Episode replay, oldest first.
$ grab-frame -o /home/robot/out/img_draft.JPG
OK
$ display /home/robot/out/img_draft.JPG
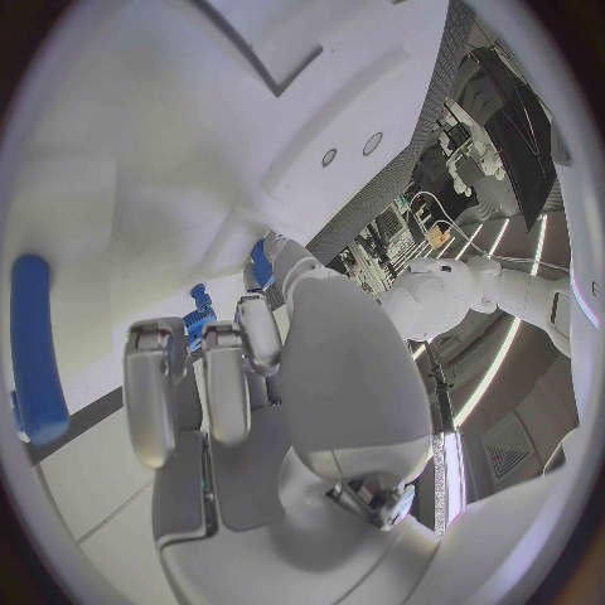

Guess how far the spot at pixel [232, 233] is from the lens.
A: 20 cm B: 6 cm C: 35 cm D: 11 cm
D
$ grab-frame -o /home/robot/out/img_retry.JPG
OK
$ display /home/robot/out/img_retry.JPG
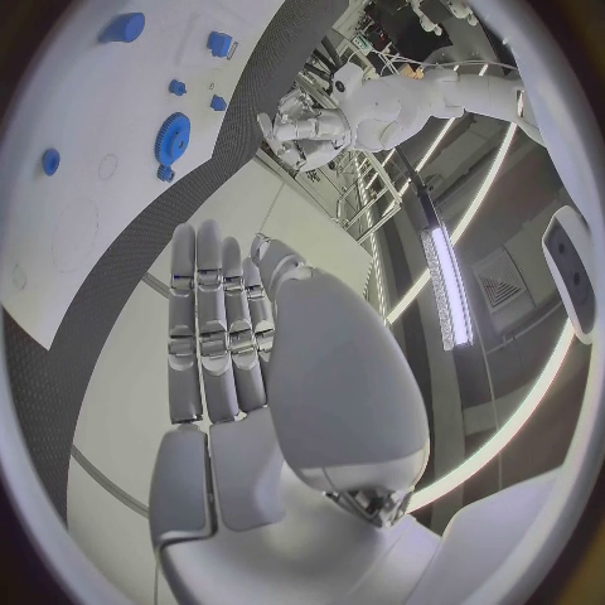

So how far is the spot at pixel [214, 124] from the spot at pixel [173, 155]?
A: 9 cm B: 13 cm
B
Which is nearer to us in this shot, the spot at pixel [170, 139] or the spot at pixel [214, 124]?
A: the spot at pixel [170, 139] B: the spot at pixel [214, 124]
A
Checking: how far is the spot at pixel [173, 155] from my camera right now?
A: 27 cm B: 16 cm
B
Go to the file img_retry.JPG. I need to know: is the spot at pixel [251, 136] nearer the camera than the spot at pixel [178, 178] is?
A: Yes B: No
B
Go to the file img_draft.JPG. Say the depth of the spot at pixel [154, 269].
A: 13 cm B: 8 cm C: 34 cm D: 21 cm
B
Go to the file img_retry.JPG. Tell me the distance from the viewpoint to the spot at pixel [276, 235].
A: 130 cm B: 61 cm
A
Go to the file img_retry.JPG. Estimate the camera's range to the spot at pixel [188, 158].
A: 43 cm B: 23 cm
B
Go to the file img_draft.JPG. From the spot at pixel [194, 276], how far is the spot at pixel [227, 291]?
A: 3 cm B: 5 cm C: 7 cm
C
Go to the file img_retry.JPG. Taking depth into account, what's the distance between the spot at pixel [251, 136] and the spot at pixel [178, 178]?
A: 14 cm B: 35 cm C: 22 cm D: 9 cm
B
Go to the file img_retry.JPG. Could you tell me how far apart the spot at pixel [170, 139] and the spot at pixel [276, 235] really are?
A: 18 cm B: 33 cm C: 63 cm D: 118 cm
D
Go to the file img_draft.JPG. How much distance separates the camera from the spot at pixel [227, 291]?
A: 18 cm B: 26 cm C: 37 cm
A
